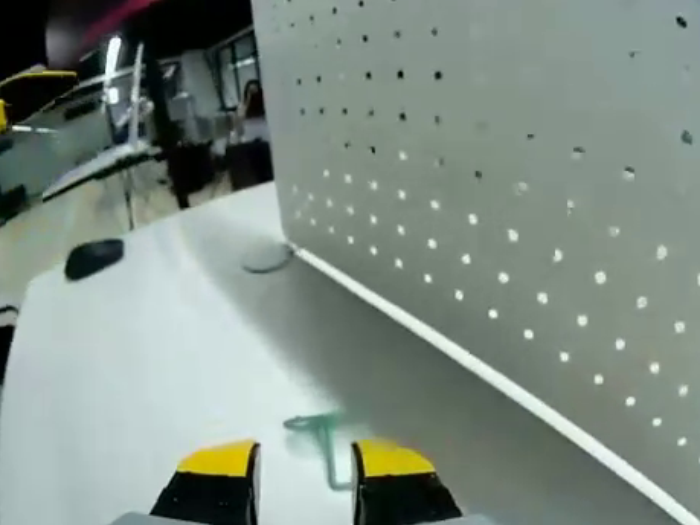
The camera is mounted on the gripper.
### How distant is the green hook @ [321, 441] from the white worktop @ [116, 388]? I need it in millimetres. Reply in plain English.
The distance is about 160mm.

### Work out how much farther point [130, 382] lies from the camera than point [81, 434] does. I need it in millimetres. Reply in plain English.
48mm, approximately.

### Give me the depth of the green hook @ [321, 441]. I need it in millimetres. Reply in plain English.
Around 161mm.

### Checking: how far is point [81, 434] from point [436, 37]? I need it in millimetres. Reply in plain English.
Roughly 331mm in a straight line.

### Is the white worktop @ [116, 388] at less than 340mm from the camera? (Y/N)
Y.

